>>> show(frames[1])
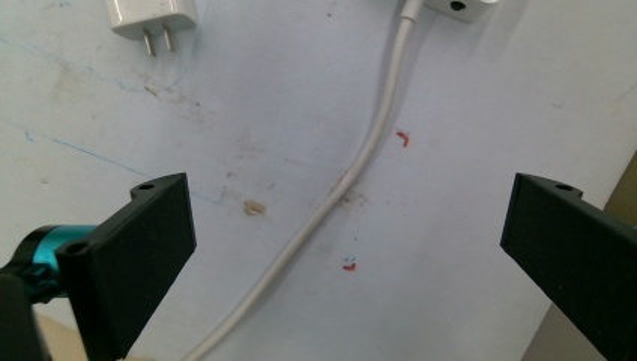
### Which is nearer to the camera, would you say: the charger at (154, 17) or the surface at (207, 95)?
charger at (154, 17)

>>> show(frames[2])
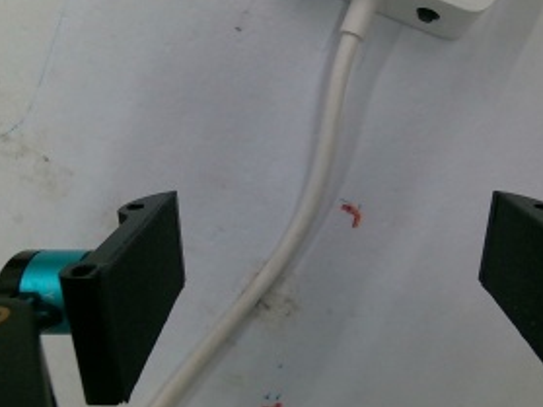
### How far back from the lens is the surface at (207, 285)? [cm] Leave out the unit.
19.3

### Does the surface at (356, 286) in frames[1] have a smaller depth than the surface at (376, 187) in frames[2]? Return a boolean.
False

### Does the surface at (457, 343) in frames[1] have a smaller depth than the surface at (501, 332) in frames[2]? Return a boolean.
False

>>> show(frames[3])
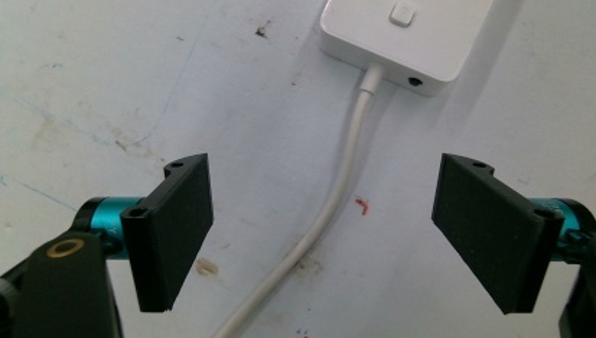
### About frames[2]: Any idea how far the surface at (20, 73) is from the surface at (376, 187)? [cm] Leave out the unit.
16.7

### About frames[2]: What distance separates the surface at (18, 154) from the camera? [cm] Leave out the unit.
20.0

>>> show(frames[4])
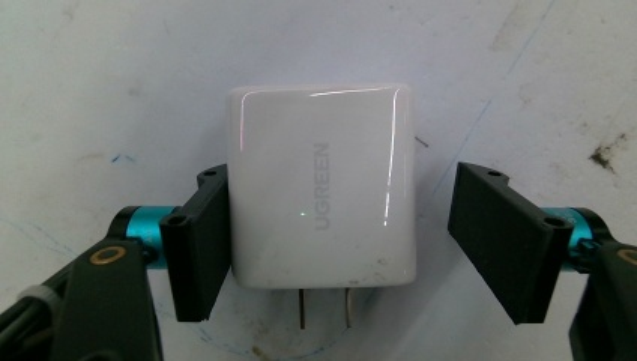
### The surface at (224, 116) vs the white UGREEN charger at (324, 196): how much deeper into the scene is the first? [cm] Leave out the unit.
2.6

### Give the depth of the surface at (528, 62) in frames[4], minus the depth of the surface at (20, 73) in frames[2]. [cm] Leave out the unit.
-9.4

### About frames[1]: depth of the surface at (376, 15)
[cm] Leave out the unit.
20.9

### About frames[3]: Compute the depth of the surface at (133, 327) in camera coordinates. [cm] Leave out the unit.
21.3

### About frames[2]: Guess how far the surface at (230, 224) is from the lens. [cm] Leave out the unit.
19.0

